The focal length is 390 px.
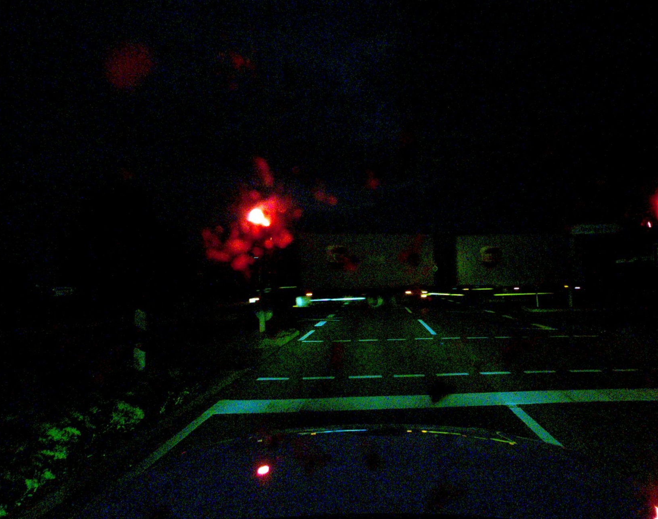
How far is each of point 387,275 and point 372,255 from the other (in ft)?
4.54

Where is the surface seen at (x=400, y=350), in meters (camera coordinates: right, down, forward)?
(1.52, 1.90, 8.06)

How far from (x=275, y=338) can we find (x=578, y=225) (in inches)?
578

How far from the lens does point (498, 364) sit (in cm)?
636

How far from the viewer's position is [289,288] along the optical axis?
19480 mm

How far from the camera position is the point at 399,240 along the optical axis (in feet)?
68.3

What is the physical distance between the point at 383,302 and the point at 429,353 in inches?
511

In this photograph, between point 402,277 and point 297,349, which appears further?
point 402,277

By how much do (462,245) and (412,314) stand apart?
22.2ft

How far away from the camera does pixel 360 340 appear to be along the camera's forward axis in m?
9.66

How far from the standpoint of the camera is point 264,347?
9013 mm

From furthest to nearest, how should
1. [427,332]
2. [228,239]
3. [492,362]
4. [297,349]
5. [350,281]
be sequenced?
[228,239] > [350,281] > [427,332] > [297,349] > [492,362]

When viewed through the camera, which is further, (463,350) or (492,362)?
(463,350)

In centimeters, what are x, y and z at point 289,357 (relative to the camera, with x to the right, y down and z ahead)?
(-79, 194, 782)

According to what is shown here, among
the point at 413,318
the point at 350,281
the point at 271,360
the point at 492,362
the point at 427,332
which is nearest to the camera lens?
the point at 492,362

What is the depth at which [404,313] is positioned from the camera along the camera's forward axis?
56.4ft

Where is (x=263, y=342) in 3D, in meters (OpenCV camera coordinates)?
(-1.55, 1.98, 9.46)

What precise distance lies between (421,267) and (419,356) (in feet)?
45.8

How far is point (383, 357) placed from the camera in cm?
747

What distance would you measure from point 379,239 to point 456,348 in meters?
12.8

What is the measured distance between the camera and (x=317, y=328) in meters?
12.5

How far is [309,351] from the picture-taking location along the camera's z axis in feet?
27.4

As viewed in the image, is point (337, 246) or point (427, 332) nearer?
point (427, 332)
